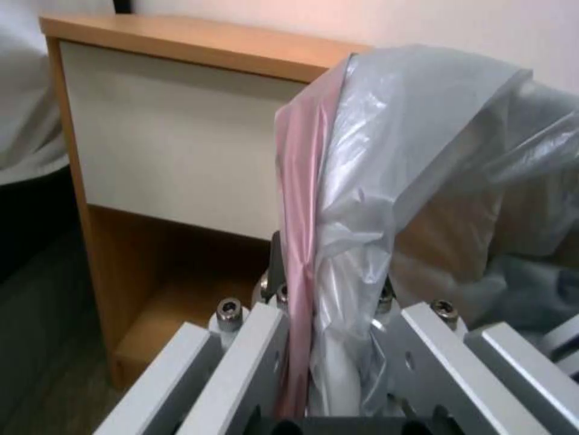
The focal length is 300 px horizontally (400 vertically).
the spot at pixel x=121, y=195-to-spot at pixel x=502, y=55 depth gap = 0.164 meters.
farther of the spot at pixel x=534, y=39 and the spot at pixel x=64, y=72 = The spot at pixel x=534, y=39.
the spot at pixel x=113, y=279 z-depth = 0.466 meters.
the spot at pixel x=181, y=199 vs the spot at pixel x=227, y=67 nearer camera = The spot at pixel x=227, y=67.
